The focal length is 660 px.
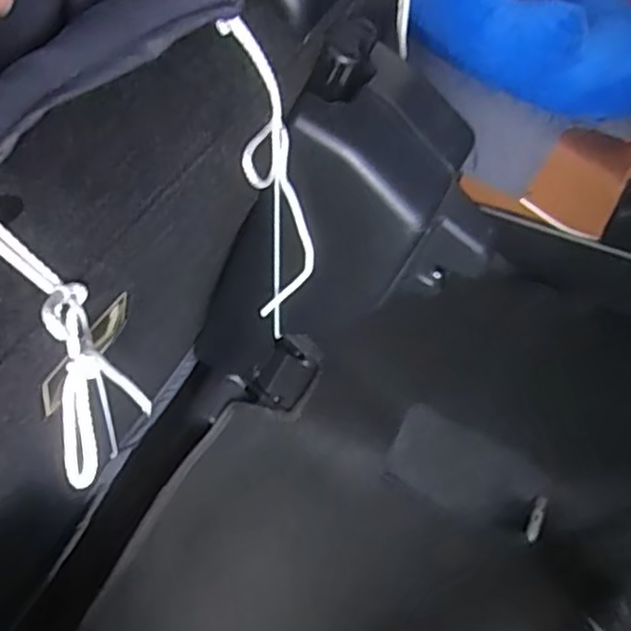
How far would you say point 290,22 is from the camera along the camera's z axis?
333 millimetres

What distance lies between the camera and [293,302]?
49.7 cm

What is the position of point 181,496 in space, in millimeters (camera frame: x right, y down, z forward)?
(-134, 176, 680)

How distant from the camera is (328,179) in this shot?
0.383m

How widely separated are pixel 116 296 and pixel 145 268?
20 millimetres

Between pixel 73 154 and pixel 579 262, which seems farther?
pixel 579 262

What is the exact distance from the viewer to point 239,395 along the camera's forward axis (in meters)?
0.712

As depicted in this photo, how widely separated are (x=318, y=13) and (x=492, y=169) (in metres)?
0.421

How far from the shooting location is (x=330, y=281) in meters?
0.460

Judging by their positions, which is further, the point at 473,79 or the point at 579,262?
the point at 579,262

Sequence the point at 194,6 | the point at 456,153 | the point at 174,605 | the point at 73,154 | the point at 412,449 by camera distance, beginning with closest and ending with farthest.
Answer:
1. the point at 73,154
2. the point at 194,6
3. the point at 456,153
4. the point at 174,605
5. the point at 412,449

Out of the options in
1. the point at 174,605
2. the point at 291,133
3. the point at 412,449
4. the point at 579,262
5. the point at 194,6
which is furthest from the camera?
the point at 579,262

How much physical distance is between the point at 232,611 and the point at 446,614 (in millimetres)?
200

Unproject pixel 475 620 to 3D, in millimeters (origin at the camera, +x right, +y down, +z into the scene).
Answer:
(147, 279, 663)

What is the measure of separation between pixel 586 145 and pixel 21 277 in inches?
23.82

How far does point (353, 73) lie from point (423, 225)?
3.90 inches

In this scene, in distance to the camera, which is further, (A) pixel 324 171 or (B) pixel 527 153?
(B) pixel 527 153

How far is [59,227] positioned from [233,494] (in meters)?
0.490

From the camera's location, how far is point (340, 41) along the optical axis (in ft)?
1.156

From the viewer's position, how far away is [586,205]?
70.5 cm

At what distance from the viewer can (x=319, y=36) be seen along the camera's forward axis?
350 millimetres

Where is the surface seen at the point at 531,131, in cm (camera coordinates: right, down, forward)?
(22.6, -19.4, 68.4)

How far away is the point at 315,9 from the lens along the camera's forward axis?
13.55 inches
